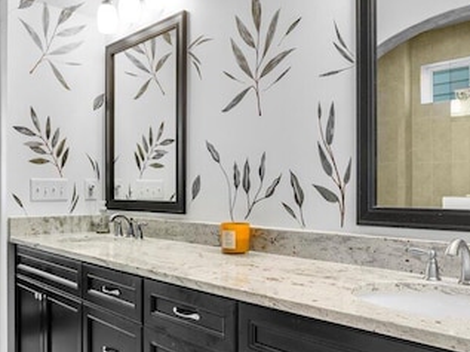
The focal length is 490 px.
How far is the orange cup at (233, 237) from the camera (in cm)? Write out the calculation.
Edges: (235, 221), (235, 254)
Real size ≈ 13.3 cm
Size in the image = 254 - 221 = 33 px
Depth = focal length * real size / size in the image = 490 * 13.3 / 33 = 197.5 cm
